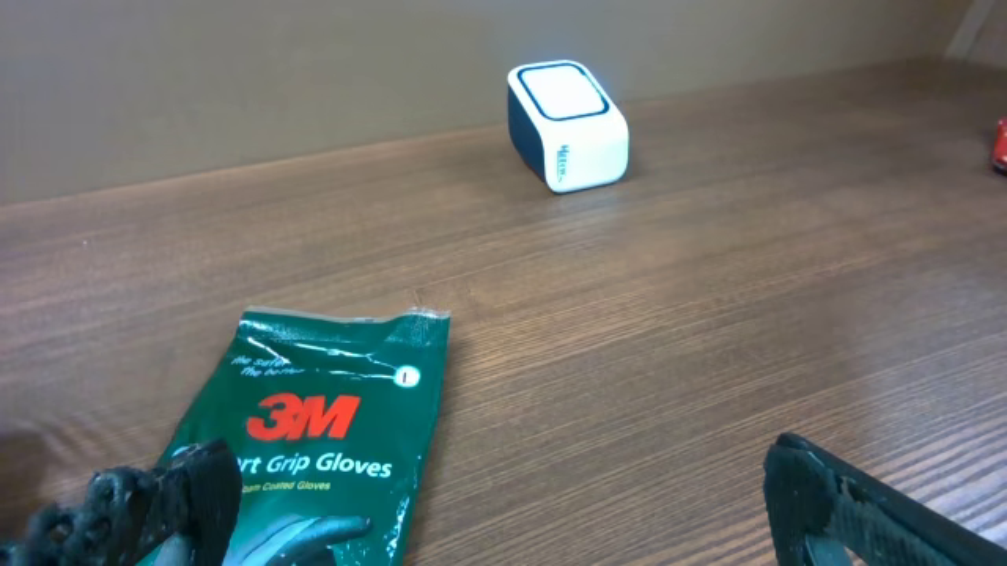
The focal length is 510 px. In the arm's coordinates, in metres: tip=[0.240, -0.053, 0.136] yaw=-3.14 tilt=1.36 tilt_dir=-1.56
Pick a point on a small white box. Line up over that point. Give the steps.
Small white box: at (568, 126)
Going straight down, the gripper lands: below the picture
Gap right in the picture ≈ 0.052 m
Gap up in the picture ≈ 0.398 m
Picture right, in the arm's axes = (cos(yaw), sin(yaw)) = (cos(-3.14), sin(-3.14)) = (-1.000, -0.002)
Picture up, in the arm's axes = (-sin(yaw), cos(yaw)) = (0.002, -1.000)
Move = gap right × picture right + gap up × picture up = 0.052 × (-1.000, -0.002) + 0.398 × (0.002, -1.000) = (-0.051, -0.398) m
New position = tip + move = (0.240, -0.053) + (-0.051, -0.398) = (0.189, -0.451) m
Length of the move = √((-0.051)² + (-0.398)²) = 0.401 m
Lined up to begin with (within 0.02 m)? 0.401 ≥ 0.02, so no
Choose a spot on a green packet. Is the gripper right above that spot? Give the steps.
Green packet: at (320, 395)
Going straight down, the gripper lands: below the picture
Gap right in the picture ≈ -0.105 m
Gap up in the picture ≈ 0.127 m
Picture right, in the arm's axes = (cos(yaw), sin(yaw)) = (cos(-3.14), sin(-3.14)) = (-1.000, -0.002)
Picture up, in the arm's axes = (-sin(yaw), cos(yaw)) = (0.002, -1.000)
Move = gap right × picture right + gap up × picture up = -0.105 × (-1.000, -0.002) + 0.127 × (0.002, -1.000) = (0.105, -0.127) m
New position = tip + move = (0.240, -0.053) + (0.105, -0.127) = (0.345, -0.180) m
Length of the move = √(0.105² + (-0.127)²) = 0.165 m
Lined up (within 0.02 m)? 0.165 ≥ 0.02, so no
